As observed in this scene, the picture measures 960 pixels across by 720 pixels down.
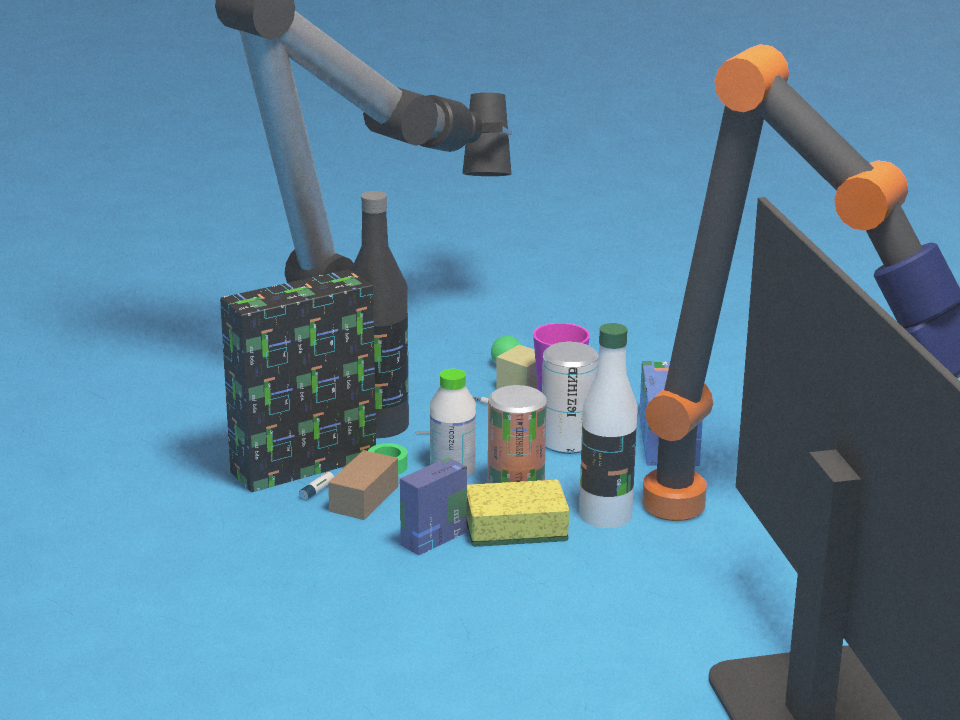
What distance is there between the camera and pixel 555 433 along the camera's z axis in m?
2.167

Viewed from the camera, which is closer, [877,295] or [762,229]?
[762,229]

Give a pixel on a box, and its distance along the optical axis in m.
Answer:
(299, 377), 2.063 m

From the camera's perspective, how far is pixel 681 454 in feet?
6.601

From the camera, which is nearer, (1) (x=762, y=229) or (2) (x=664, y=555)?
(1) (x=762, y=229)

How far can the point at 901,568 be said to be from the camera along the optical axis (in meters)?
1.488

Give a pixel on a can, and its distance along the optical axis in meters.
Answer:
(516,434), 2.027 meters

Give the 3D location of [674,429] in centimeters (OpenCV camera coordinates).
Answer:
(21.4, 7.6, 198.9)

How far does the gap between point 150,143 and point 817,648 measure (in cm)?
194.5

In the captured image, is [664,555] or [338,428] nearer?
[664,555]

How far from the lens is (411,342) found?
8.087 feet

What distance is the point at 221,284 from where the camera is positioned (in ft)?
8.673

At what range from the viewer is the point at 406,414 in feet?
7.300

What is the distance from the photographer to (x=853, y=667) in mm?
1764

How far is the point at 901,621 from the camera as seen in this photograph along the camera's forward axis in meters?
1.498

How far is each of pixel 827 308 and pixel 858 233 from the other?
129.7cm

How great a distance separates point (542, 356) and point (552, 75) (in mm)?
1513

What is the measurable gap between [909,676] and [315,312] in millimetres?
832

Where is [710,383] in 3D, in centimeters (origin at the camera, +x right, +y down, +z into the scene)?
(30.0, 3.1, 235.6)
